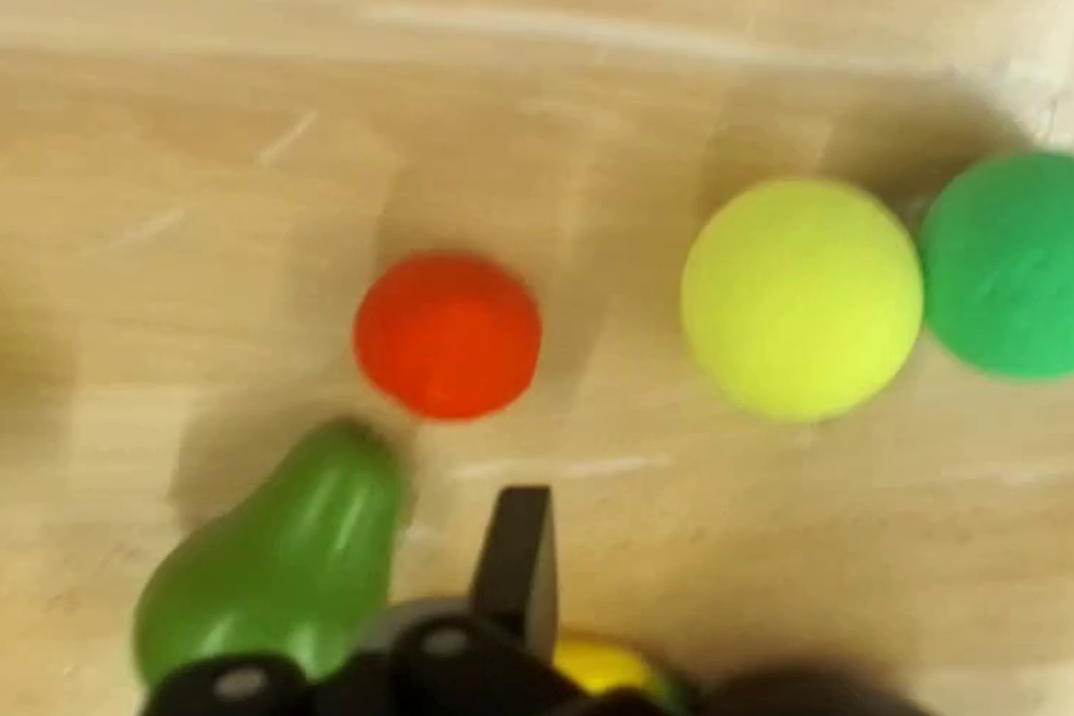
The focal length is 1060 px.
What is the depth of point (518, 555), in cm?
13.6
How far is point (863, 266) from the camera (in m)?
0.256
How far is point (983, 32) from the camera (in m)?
0.275
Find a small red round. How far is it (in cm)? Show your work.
Position in the image: (448, 335)
Edge pixels: (352, 335), (542, 335)
Span in pixels = 542 - 352 = 190 px
Physical span: about 4.7 cm
Depth = focal length * physical span / span in pixels = 1060 * 4.7 / 190 = 26.2 cm
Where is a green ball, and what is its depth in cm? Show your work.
Position in the image: (1040, 264)
Edge pixels: (1037, 150), (1037, 378)
Span in pixels = 378 - 150 = 228 px
Physical span: about 5.8 cm
Depth = focal length * physical span / span in pixels = 1060 * 5.8 / 228 = 27.0 cm
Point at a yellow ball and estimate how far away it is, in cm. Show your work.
Position in the image: (803, 299)
Edge pixels: (679, 300), (923, 300)
Span in pixels = 923 - 679 = 244 px
Physical span: about 6.1 cm
Depth = focal length * physical span / span in pixels = 1060 * 6.1 / 244 = 26.5 cm
